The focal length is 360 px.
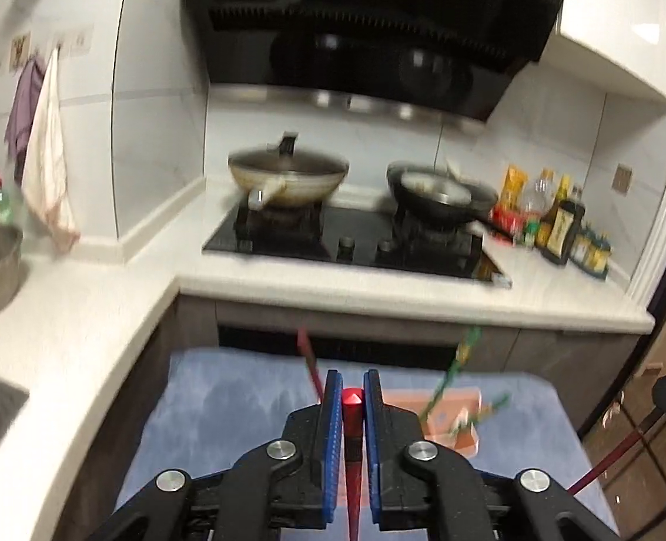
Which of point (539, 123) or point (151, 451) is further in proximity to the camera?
point (539, 123)

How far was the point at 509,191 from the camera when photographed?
3.845 feet

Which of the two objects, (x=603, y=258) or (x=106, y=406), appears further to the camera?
(x=603, y=258)

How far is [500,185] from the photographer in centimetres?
120.8

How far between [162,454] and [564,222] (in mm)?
1183

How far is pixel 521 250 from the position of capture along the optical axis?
1092 mm

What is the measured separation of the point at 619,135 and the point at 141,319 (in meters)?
1.551

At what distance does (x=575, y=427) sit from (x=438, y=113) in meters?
1.214

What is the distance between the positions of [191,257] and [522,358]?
0.854 m

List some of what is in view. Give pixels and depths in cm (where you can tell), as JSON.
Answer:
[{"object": "pinkish box", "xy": [449, 416], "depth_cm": 40.0}, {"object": "blue cloth", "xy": [234, 392], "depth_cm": 52.4}, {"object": "red chopstick", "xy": [353, 492]}, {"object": "black hob", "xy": [352, 239]}, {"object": "white L-shaped counter", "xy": [411, 292], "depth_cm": 75.3}]

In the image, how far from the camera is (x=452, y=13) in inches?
25.71

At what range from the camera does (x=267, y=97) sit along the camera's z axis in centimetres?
103.6

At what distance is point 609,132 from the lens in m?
1.011

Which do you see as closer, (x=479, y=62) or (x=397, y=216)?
(x=479, y=62)

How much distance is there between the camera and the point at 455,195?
3.272 feet

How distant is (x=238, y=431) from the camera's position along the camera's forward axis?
461 millimetres

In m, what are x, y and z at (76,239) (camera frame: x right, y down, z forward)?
(-0.573, -0.075, 0.658)

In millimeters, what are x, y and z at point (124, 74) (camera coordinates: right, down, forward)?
(-417, -392, 554)
